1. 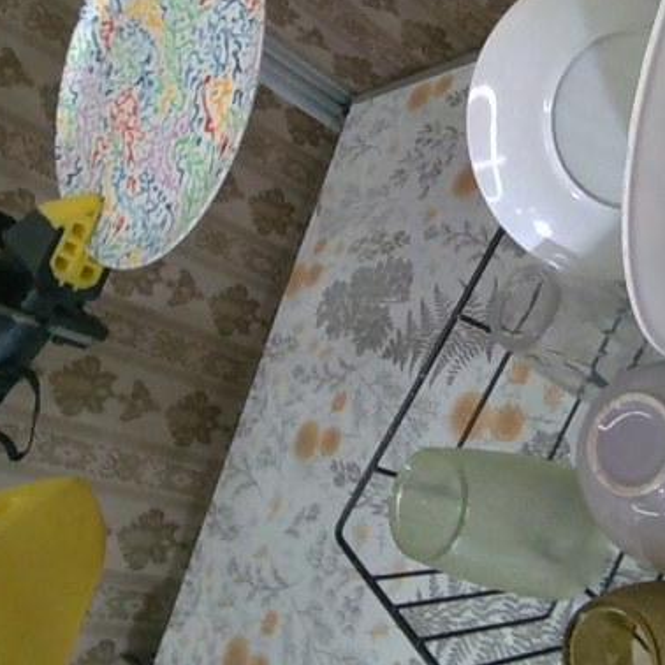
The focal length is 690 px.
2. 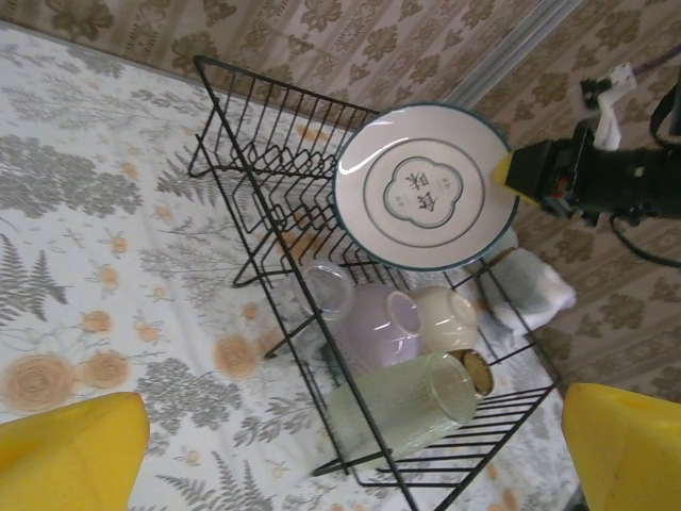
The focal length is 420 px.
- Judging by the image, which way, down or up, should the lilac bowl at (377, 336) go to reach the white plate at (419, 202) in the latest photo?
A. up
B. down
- A
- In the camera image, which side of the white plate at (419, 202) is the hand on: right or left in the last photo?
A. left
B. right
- A
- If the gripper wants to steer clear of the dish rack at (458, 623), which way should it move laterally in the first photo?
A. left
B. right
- A
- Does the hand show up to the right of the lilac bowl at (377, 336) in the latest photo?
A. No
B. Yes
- A
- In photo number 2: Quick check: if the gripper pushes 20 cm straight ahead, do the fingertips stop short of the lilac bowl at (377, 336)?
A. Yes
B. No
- A
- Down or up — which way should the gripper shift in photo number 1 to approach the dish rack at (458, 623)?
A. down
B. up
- A
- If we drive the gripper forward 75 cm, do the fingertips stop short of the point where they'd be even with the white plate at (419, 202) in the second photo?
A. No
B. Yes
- A
